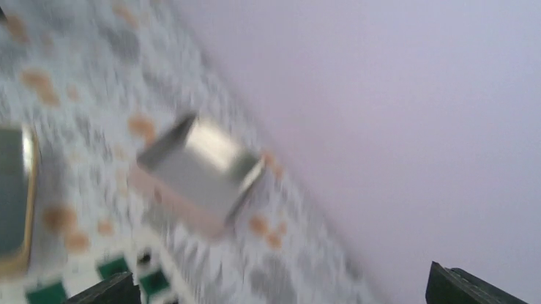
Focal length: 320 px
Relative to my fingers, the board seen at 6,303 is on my left.
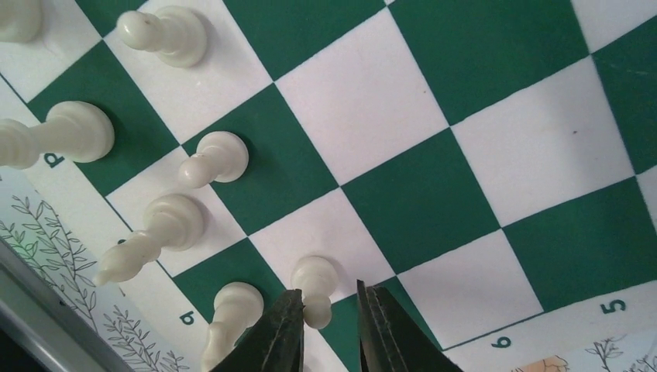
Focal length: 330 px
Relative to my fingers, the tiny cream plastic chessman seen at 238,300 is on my left.
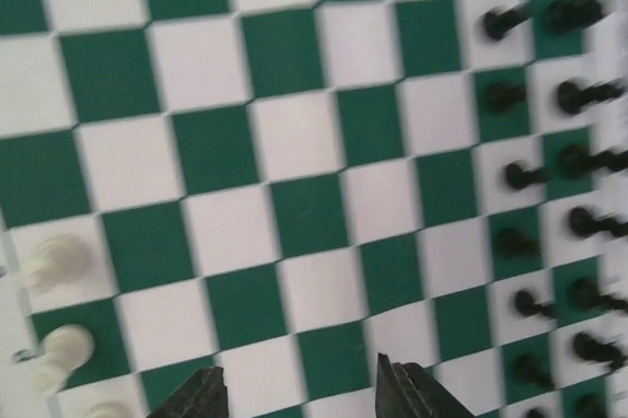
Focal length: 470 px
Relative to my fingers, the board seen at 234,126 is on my left.
